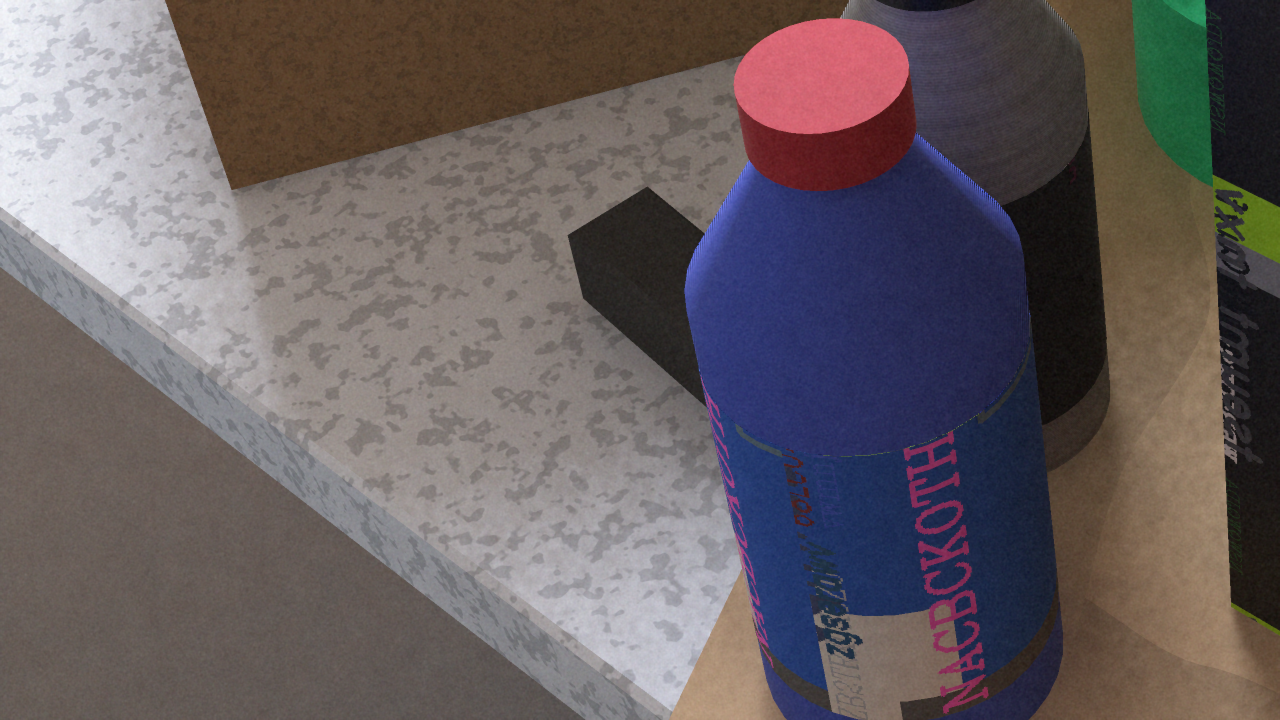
Q1. For the bottle at (874, 399) and the surface at (359, 332), which is farther from the camera?
A1. The surface at (359, 332).

Q2. What is the direct line distance between the surface at (483, 444) and the surface at (863, 332)?
A2. 179 mm.

Q3. Work out whether the surface at (1100, 714) or the surface at (863, 332) is the more distant one.
A3. The surface at (1100, 714).

